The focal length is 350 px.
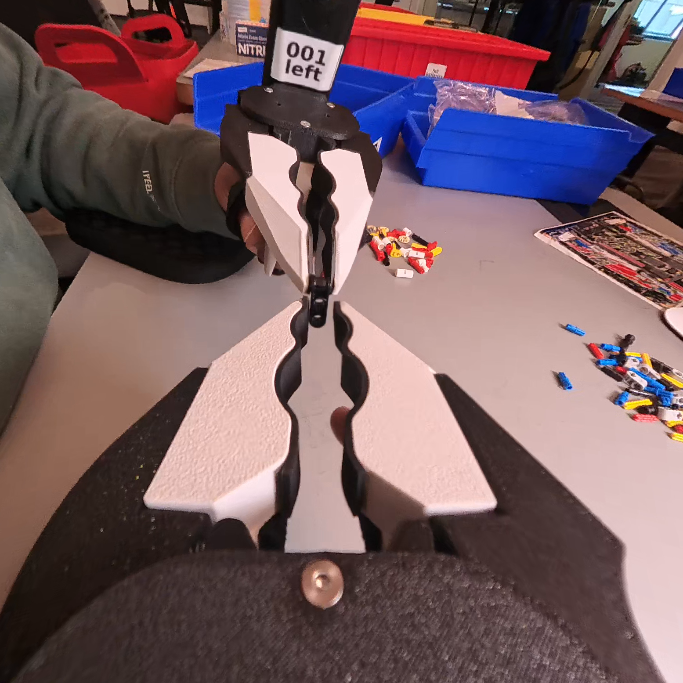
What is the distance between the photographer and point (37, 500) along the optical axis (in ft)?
0.56

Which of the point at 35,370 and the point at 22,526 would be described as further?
the point at 35,370

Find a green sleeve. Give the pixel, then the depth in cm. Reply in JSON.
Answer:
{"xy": [85, 150], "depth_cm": 28.7}

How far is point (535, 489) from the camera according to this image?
2.70 inches

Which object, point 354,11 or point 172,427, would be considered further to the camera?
point 354,11

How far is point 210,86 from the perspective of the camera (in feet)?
1.42

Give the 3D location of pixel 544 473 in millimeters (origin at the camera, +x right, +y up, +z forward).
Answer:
(39, -25, 72)

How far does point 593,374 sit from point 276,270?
0.28m

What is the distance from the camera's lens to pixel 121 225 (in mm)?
315

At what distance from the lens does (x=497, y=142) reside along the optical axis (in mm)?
473

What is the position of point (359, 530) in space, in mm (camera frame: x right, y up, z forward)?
(8, -98, 188)

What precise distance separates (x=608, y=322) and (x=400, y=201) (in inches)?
10.83

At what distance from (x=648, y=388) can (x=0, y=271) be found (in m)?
0.46

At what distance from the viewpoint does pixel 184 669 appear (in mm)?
42

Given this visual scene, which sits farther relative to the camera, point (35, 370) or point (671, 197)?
point (671, 197)

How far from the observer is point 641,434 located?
26.1 centimetres

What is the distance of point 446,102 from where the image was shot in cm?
57.7

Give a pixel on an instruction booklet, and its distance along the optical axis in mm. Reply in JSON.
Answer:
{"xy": [637, 255], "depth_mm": 456}

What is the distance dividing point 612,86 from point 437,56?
1848 millimetres
